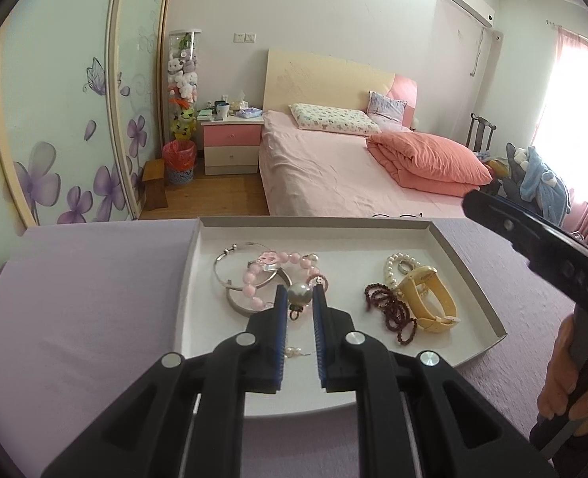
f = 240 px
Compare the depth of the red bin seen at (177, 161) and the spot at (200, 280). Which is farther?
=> The red bin seen at (177, 161) lies farther out.
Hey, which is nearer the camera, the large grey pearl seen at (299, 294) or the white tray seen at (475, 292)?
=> The large grey pearl sits closer.
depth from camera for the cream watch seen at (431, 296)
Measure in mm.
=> It's about 260 millimeters away.
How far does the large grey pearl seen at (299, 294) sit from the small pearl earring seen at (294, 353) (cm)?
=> About 10.4 centimeters apart.
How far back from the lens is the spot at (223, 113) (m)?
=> 1.588 meters, roughly.
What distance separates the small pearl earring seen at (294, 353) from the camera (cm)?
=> I'd estimate 19.6 centimeters.
